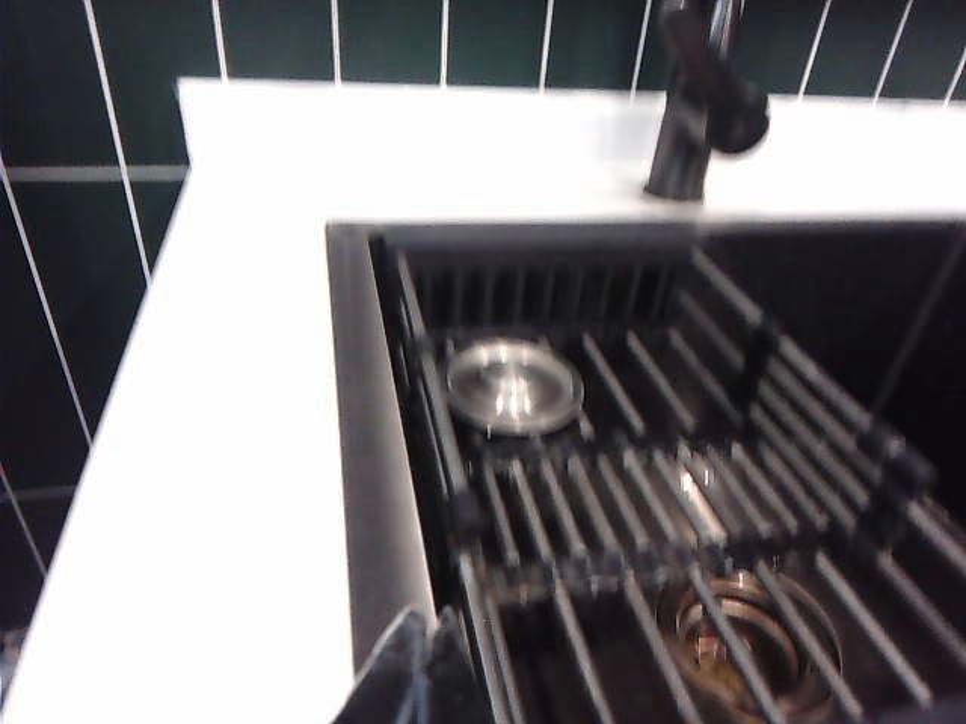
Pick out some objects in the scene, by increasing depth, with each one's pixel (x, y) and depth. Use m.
1. metal sink drain: [802, 694]; 0.275 m
2. black sink: [743, 516]; 0.348 m
3. black metal dish rack: [707, 447]; 0.383 m
4. round metal lid: [498, 385]; 0.387 m
5. black faucet: [708, 109]; 0.423 m

